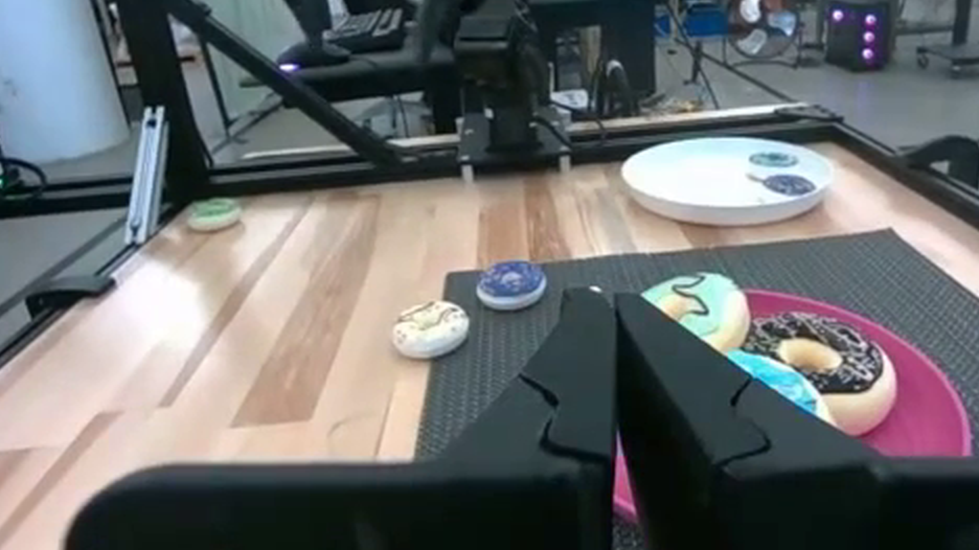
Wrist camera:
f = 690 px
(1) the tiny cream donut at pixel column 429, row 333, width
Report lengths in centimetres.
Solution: approximately 4.7 centimetres
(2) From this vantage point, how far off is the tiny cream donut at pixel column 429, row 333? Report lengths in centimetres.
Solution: approximately 42.5 centimetres
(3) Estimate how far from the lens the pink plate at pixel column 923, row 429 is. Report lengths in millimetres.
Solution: approximately 312 millimetres
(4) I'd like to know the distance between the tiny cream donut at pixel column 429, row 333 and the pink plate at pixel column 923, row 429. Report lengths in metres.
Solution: approximately 0.272 metres
